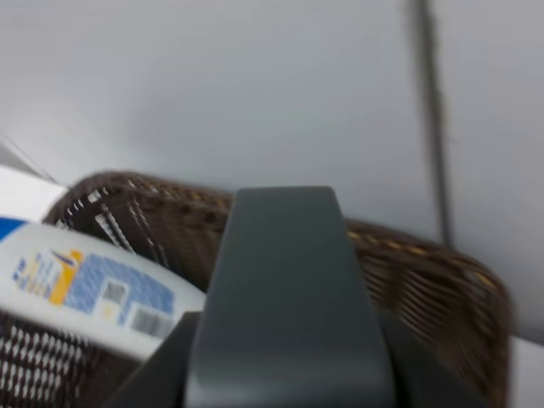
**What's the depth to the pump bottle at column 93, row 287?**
About 0.385 m

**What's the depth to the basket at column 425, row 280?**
About 0.347 m

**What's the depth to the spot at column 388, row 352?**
About 0.094 m

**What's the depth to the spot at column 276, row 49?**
About 0.268 m

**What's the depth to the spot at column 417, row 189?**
About 0.322 m

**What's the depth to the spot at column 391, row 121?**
About 0.279 m

